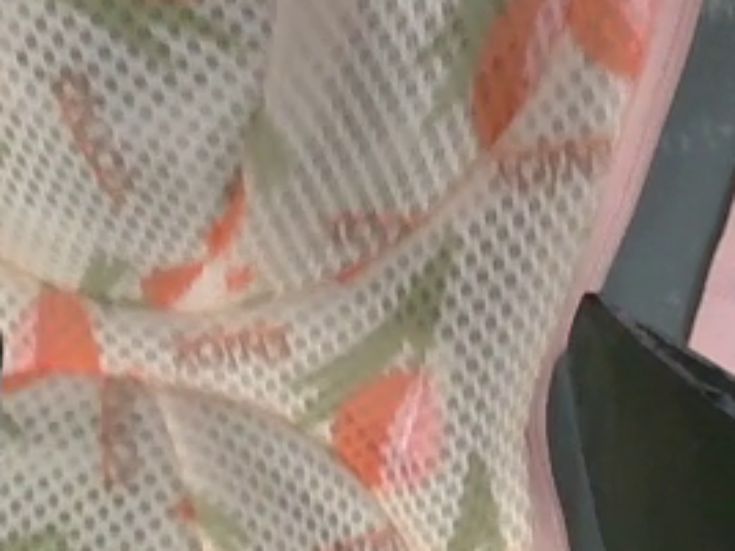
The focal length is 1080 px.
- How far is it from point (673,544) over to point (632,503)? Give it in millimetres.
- A string stretched from point (673,544) to point (632,503) would measure 13 millimetres.
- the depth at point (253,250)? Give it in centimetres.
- From the viewpoint of this photo, point (253,250) is 18.1 centimetres away.
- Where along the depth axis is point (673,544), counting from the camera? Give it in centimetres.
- Along the camera's viewing axis, point (673,544) is 11.5 centimetres out.
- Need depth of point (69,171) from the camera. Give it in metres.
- From the lens, point (69,171) is about 0.172 metres away.
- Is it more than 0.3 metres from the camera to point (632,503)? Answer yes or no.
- No.
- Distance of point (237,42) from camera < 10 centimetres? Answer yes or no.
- No.
